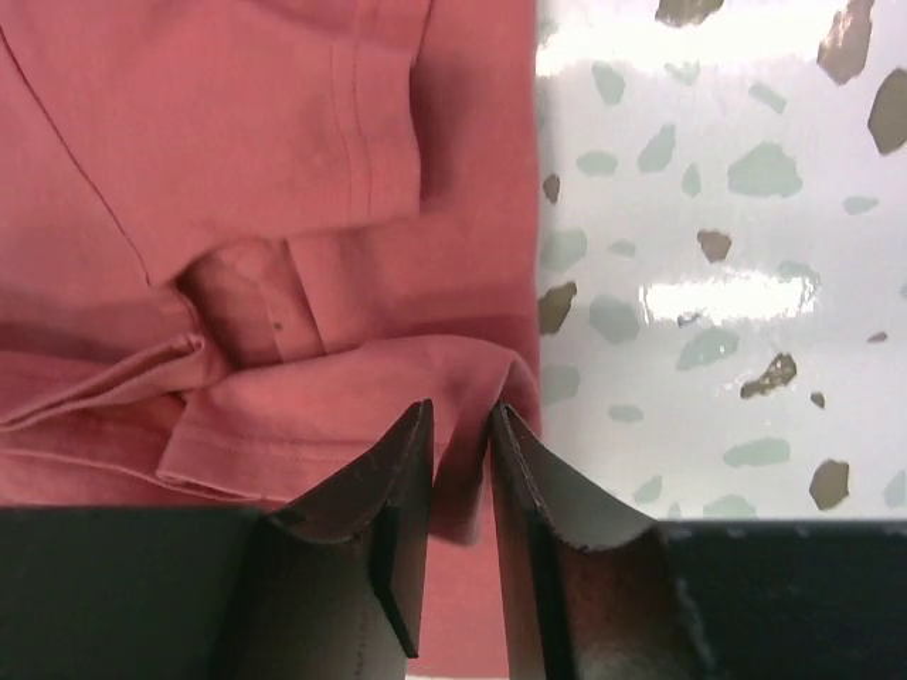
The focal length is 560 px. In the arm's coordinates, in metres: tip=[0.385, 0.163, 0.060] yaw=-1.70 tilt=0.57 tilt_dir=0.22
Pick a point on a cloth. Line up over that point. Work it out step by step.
Cloth: pixel (269, 206)
Spot straight below the gripper: (459, 415)
Gap right in the picture ≈ -0.063 m
Gap up in the picture ≈ 0.051 m
Picture right, in the arm's axes = (cos(yaw), sin(yaw)) = (cos(-1.70), sin(-1.70)) = (-0.129, -0.992)
Picture up, in the arm's axes = (-sin(yaw), cos(yaw)) = (0.992, -0.129)
Move = gap right · picture right + gap up · picture up = -0.063 · (-0.129, -0.992) + 0.051 · (0.992, -0.129) = (0.059, 0.056) m
Target = tip + move = (0.385, 0.163) + (0.059, 0.056) = (0.444, 0.219) m
Length of the move = √(0.059² + 0.056²) = 0.081 m
Already lined up (within 0.02 m)? 0.081 ≥ 0.02, so no
